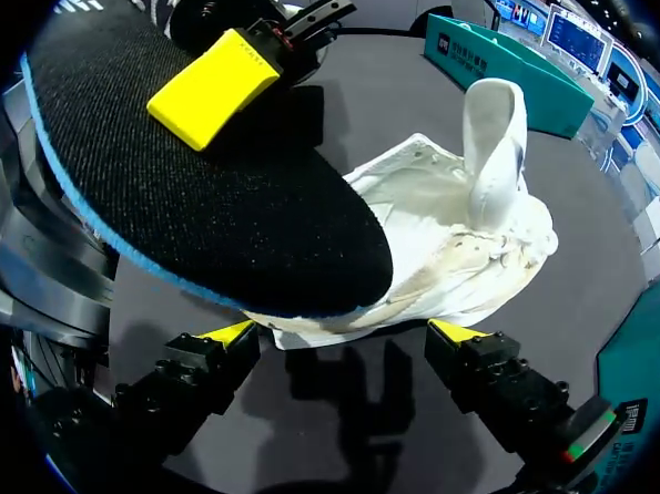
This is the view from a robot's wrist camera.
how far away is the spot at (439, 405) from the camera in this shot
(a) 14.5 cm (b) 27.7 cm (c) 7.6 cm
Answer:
(a) 14.5 cm
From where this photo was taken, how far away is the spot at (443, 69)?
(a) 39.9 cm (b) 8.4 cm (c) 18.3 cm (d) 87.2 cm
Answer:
(a) 39.9 cm
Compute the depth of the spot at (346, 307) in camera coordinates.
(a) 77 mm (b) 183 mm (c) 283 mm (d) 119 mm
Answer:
(a) 77 mm
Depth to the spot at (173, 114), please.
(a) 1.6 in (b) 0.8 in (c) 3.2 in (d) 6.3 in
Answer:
(a) 1.6 in
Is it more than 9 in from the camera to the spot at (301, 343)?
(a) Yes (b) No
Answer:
(b) No
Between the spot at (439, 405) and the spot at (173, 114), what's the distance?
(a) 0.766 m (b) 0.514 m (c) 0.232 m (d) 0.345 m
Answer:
(c) 0.232 m
